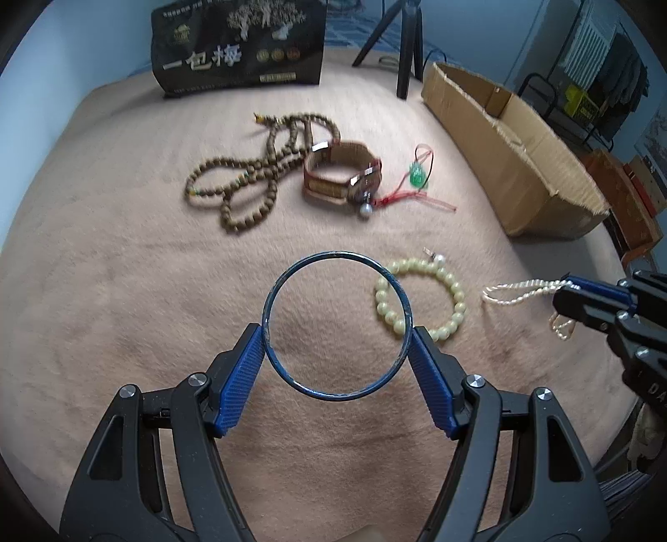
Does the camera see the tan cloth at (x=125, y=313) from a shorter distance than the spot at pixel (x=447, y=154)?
yes
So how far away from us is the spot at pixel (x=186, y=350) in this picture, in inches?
4.9 inches or so.
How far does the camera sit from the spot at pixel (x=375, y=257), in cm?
16.6 centimeters.
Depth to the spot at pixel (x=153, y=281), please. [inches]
The depth is 5.5 inches.
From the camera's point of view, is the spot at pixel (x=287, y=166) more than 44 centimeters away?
no
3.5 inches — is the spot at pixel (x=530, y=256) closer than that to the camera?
no
